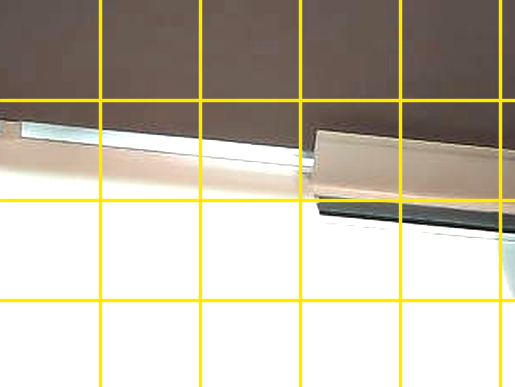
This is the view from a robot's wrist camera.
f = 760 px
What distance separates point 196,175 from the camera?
76.3cm

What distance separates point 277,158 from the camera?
82.3cm

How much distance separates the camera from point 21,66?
77.5cm

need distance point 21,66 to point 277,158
27.9cm

